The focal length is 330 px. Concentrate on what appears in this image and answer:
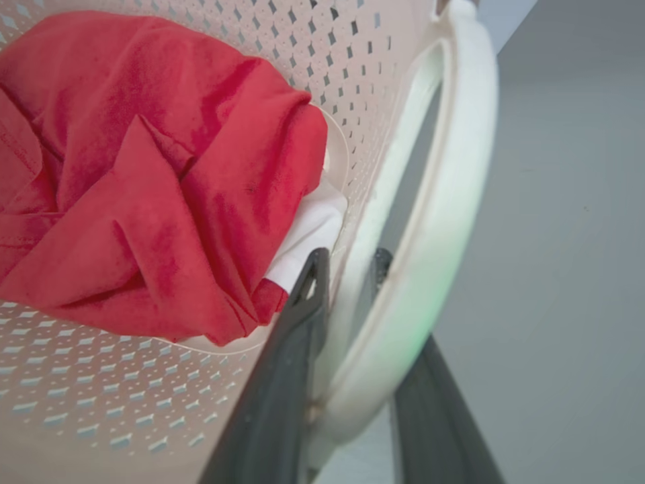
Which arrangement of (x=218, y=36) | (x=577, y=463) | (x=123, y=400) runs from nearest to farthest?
(x=123, y=400) < (x=218, y=36) < (x=577, y=463)

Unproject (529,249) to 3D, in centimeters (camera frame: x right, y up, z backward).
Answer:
(21.7, -0.8, -33.5)

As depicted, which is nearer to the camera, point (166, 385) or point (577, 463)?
point (166, 385)

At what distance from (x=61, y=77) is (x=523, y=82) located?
0.422 metres

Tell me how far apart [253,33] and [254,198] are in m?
0.112

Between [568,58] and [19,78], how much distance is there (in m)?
0.507

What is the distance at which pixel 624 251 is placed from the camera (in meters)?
0.328

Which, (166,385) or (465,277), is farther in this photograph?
(465,277)

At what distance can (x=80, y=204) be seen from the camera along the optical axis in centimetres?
17.9

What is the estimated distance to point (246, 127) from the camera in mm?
192

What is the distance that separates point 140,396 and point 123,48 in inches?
7.64

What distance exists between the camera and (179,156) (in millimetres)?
195

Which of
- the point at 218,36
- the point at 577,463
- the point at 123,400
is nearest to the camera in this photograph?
the point at 123,400

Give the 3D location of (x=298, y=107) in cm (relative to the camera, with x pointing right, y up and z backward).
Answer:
(-1.5, 8.3, -20.4)

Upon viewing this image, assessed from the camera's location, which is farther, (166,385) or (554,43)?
(554,43)

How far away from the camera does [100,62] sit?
0.197 m

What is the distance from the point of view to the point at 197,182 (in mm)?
190

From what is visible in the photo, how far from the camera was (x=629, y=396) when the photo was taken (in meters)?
0.309

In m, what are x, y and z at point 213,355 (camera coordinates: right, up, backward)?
(-0.063, -0.066, -0.195)

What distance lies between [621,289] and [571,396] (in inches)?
4.95

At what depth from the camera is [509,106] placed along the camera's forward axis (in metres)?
0.353

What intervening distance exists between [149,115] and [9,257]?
10.7 cm

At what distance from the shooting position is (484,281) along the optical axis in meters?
0.333
